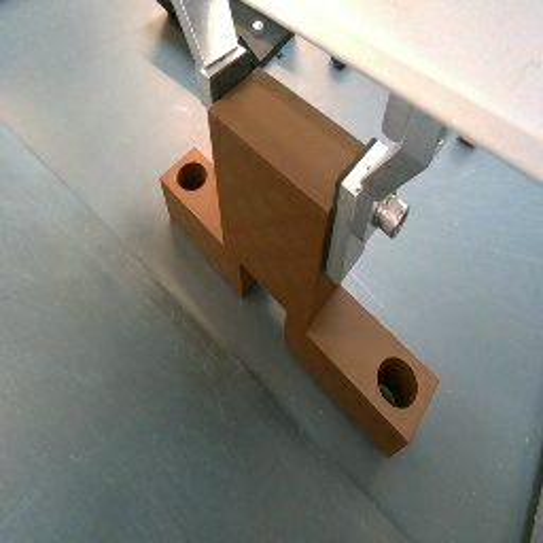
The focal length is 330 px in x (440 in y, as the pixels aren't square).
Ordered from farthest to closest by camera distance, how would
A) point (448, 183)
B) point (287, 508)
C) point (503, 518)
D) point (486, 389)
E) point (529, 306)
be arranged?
point (448, 183)
point (529, 306)
point (486, 389)
point (503, 518)
point (287, 508)

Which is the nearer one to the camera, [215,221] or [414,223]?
[215,221]

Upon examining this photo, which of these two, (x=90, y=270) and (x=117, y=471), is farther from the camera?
(x=90, y=270)

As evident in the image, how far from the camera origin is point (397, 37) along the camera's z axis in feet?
0.220

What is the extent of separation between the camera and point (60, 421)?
0.113 meters

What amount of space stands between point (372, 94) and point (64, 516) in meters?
0.301

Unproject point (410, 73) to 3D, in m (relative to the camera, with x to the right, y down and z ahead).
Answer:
(0.030, -0.031, 0.068)

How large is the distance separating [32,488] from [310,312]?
116 mm

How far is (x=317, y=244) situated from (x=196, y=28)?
0.260 ft

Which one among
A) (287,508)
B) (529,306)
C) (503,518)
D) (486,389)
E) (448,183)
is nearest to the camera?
(287,508)

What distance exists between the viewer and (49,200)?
210 mm

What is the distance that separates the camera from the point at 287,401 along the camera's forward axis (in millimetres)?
188

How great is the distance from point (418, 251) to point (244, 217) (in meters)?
0.137

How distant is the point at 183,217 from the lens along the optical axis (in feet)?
0.717

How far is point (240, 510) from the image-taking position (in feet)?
0.398

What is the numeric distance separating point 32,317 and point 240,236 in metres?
0.095

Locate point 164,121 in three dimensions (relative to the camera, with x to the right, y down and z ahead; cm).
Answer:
(-8.4, -9.3, 27.4)

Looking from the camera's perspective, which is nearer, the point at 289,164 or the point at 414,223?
the point at 289,164

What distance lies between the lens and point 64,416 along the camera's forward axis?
115 mm

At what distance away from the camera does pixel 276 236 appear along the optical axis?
0.143 m

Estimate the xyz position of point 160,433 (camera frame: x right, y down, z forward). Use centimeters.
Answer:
(-4.1, 4.7, 12.8)

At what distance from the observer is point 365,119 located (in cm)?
27.8
